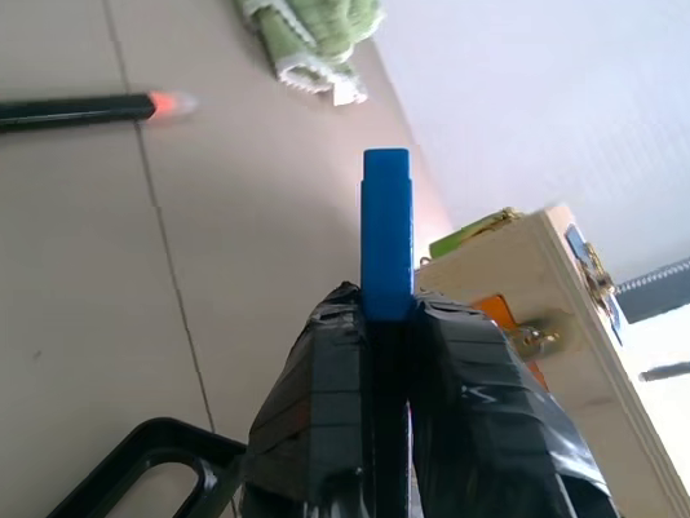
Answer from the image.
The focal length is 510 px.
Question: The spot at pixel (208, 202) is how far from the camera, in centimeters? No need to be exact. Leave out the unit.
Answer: 25

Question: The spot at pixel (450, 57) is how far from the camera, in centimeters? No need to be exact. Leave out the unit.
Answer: 68

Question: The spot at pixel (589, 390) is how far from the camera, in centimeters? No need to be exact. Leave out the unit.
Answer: 22

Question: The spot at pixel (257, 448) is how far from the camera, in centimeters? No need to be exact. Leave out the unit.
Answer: 6

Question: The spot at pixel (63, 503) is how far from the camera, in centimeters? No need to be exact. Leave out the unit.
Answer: 14

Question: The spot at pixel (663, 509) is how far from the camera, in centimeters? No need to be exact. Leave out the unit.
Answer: 21

